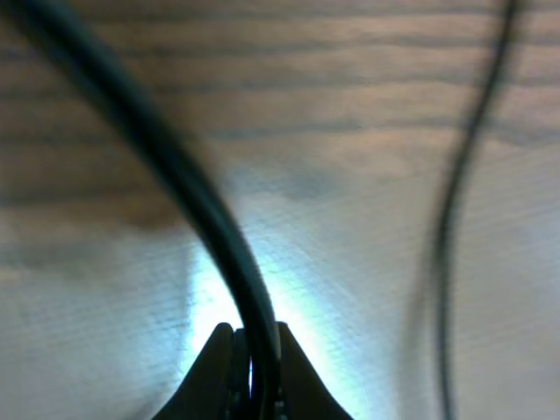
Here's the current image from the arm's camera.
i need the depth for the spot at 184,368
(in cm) Approx. 13.3 cm
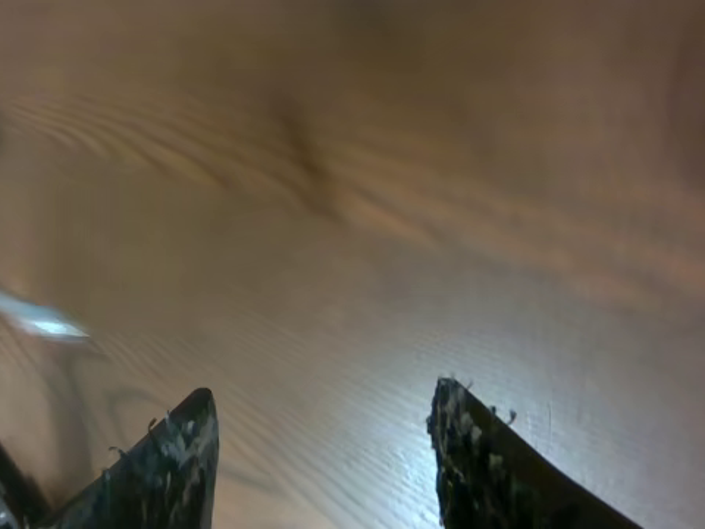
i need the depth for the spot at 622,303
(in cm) Approx. 21.2 cm
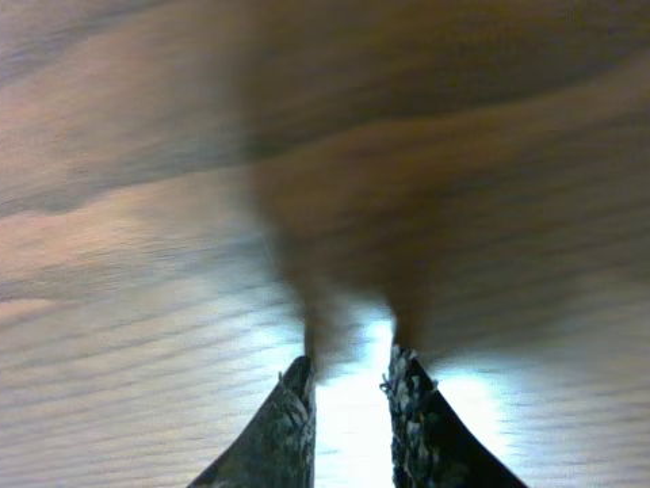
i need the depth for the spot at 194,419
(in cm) Approx. 11.5 cm
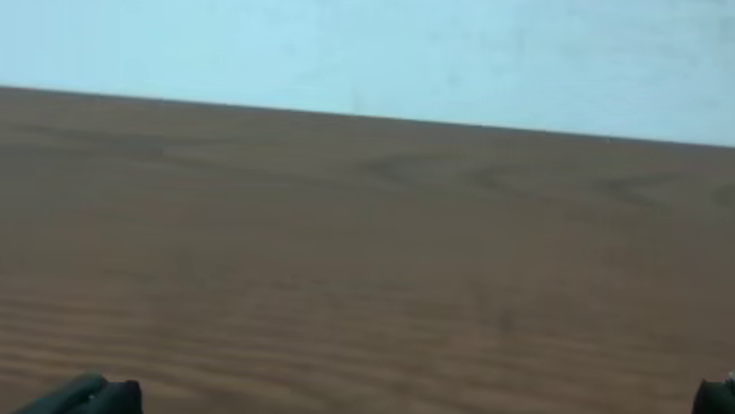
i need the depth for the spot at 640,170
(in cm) Approx. 55.5 cm
